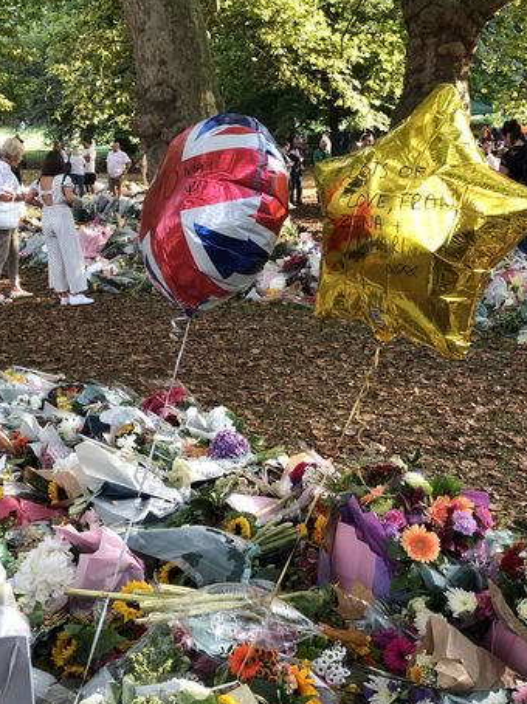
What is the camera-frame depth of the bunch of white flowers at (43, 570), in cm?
343.8
